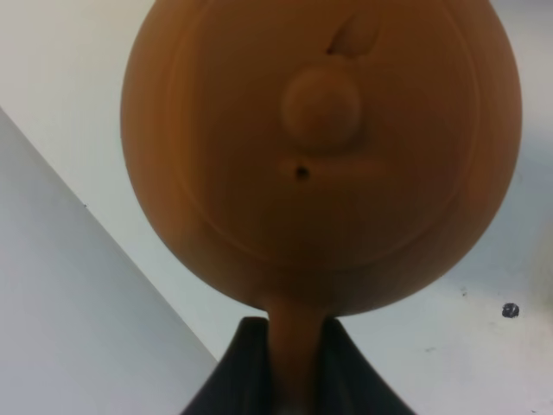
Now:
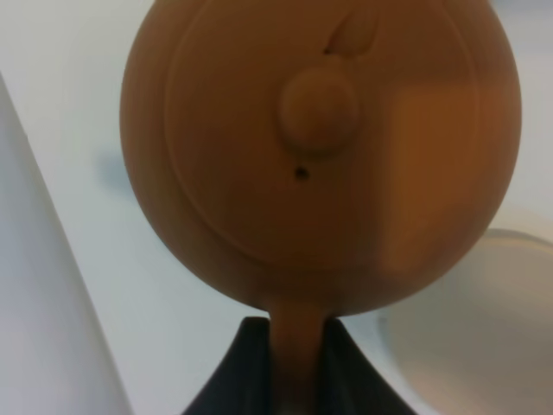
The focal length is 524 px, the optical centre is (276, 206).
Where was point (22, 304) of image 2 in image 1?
[152, 373]
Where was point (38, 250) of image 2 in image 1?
[149, 314]
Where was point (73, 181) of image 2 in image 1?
[151, 241]
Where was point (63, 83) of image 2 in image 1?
[100, 146]
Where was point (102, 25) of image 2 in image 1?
[108, 71]
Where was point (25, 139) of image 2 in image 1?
[92, 212]
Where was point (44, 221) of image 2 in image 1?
[142, 286]
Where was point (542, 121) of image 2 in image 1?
out of view
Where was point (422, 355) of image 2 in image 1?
out of view
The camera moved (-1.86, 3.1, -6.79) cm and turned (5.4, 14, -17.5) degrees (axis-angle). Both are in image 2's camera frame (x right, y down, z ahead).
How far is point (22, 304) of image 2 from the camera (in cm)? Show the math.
In image 1: (152, 373)
Lens distortion: small
Without the rotation = (152, 373) rotated by (-5.4, -14, 17.5) degrees = (-62, 377)
Shift in x = -62 - 22 = -84 px
Pixels from centre = -62 - 276 = -338 px
Depth = (focal length * move right - pixels from centre * move ahead) / shift = (524 * (-1.86) - (-338) * (-6.79)) / (-84) = (-974.64 - 2295.02) / (-84) = -3269.66 / (-84) = 38.9 cm
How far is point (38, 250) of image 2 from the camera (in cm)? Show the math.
In image 1: (149, 314)
Lens distortion: small
Without the rotation = (149, 314) rotated by (-5.4, -14, 17.5) degrees = (-41, 310)
Shift in x = -41 - 38 = -79 px
Pixels from centre = -41 - 276 = -317 px
Depth = (focal length * move right - pixels from centre * move ahead) / shift = (524 * (-1.86) - (-317) * (-6.79)) / (-79) = (-974.64 - 2152.43) / (-79) = -3127.07 / (-79) = 39.6 cm
